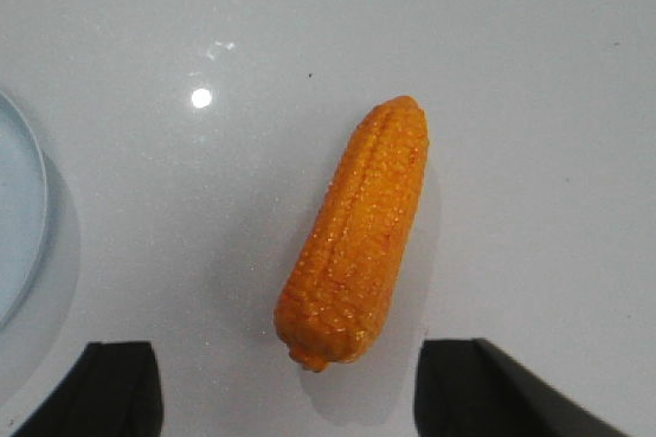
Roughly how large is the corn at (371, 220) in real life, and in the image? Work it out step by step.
True size ≈ 13.3 cm
Opposite edges: (305, 368), (422, 110)
Size in the image = sqrt((422 - 305)^2 + (368 - 110)^2) = 283 px
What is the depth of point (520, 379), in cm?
9.3
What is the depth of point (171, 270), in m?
0.296
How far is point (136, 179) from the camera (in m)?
0.312
